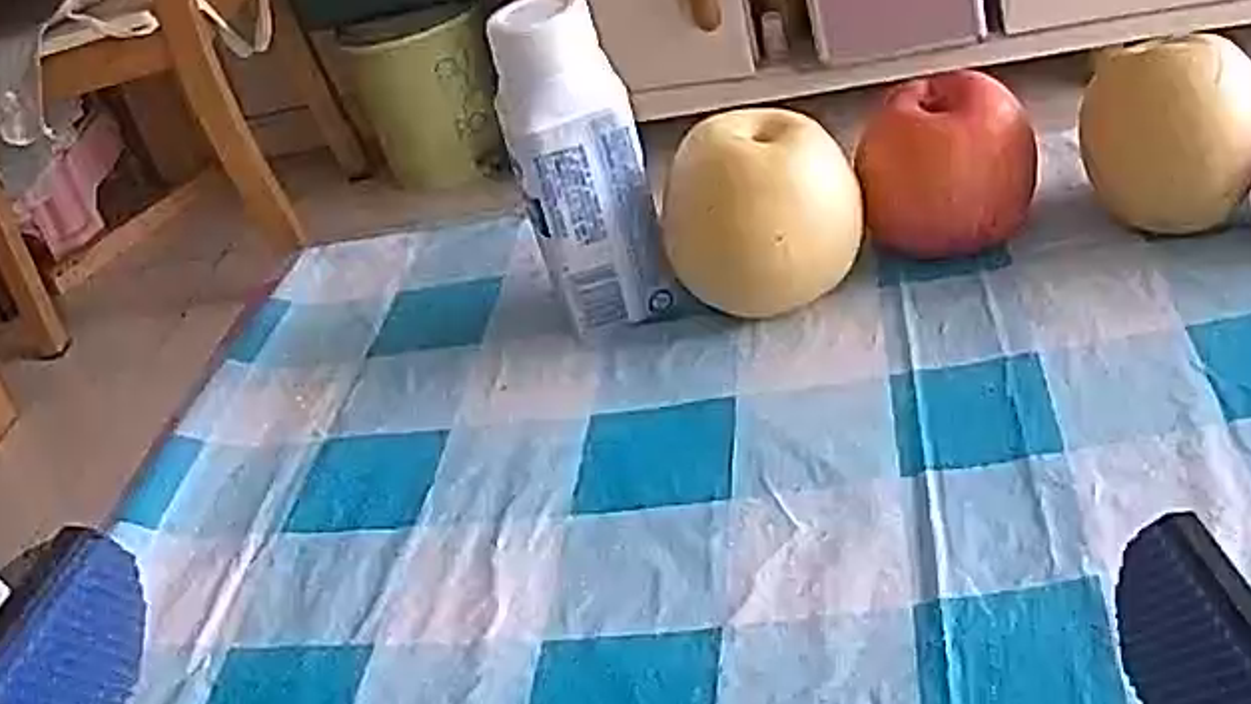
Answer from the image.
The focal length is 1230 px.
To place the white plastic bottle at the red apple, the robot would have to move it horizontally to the right in the image.
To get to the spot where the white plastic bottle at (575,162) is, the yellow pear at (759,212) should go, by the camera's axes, 7 centimeters left, 2 centimeters up and 1 centimeter forward.
